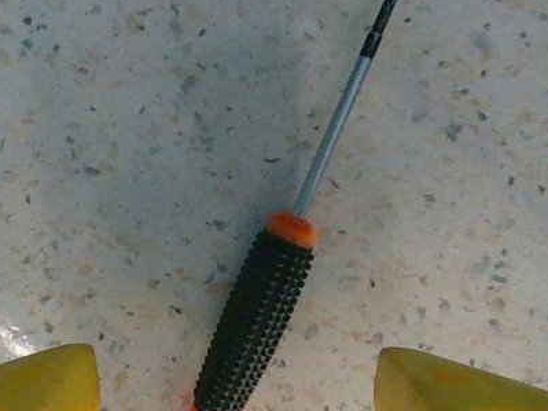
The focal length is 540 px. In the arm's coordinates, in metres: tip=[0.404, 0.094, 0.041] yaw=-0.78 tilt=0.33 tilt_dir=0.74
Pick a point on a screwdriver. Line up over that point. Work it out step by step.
Screwdriver: at (269, 283)
Going straight down, the gripper lands at: (234, 334)
Gap right in the image ≈ 0.007 m
Gap up in the image ≈ 0.011 m
Image right, in the arm's axes = (cos(yaw), sin(yaw)) = (cos(-0.78), sin(-0.78)) = (0.711, -0.703)
Image up, in the arm's axes = (-sin(yaw), cos(yaw)) = (0.703, 0.711)
Move = gap right · image right + gap up · image up = 0.007 · (0.711, -0.703) + 0.011 · (0.703, 0.711) = (0.013, 0.003) m
Goal = tip + move = (0.404, 0.094) + (0.013, 0.003) = (0.417, 0.097) m
Distance to move = √(0.013² + 0.003²) = 0.013 m
Lined up to begin with (within 0.02 m)? 0.013 < 0.02, so yes
